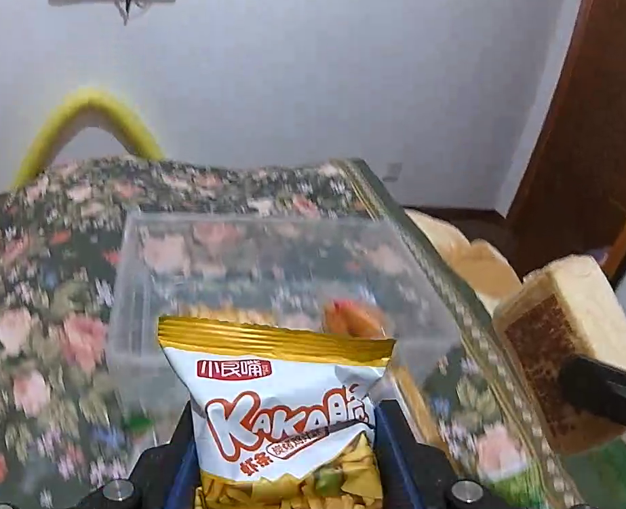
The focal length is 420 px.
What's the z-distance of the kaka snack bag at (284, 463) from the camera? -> approx. 9.1 centimeters
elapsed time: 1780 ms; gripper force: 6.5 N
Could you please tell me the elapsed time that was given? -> 1780 ms
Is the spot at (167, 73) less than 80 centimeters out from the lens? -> no
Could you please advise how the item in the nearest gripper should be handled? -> Please hold it gently so that its contents aren't crushed and the wrapper doesn't burst.
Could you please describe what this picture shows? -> A robotic gripper holds a small snack packet in front of a clear plastic container on a table with a floral cloth, while a loaf-shaped piece of bread is held by another dark gripper at the right.
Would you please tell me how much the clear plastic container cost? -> I'm sorry, but I can't tell its price from the photo.
